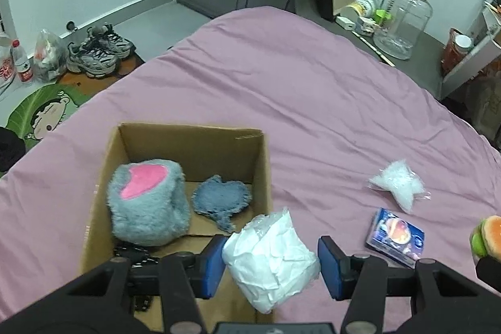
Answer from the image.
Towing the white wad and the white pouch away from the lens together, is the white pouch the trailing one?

No.

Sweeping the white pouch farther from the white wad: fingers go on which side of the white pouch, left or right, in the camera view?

Left.

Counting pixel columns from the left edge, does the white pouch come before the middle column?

No.

